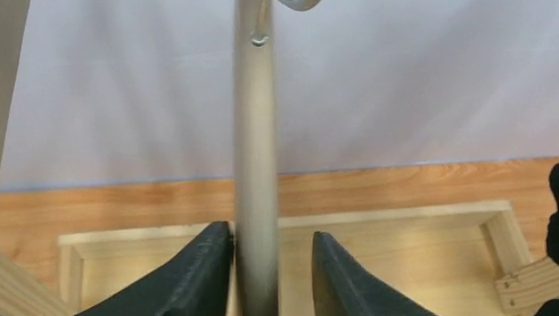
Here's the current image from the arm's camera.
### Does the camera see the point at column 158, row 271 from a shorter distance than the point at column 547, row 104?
yep

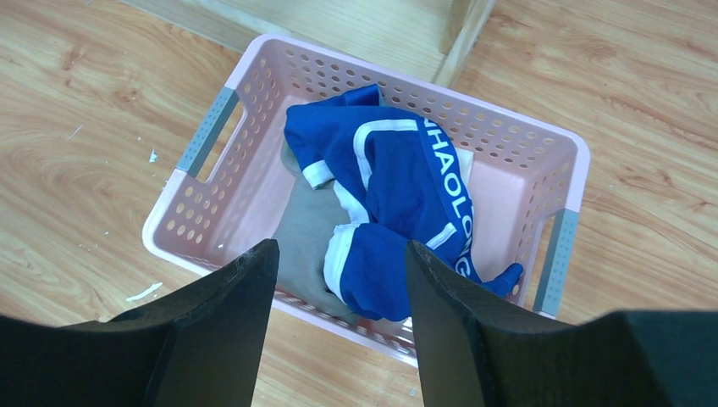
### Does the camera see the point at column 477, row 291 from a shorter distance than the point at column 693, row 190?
yep

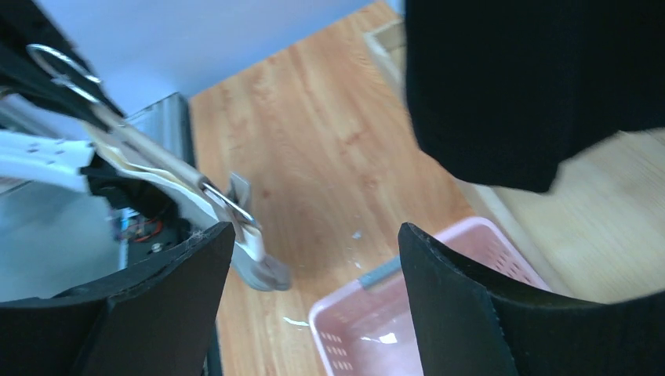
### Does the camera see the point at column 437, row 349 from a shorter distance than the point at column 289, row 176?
yep

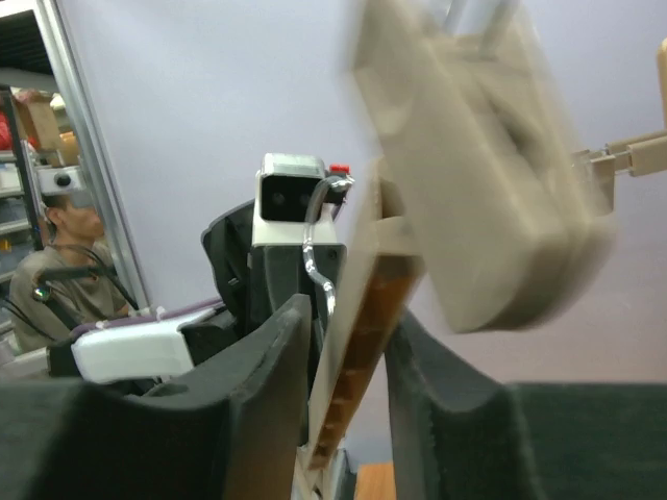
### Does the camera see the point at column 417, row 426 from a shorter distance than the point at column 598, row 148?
yep

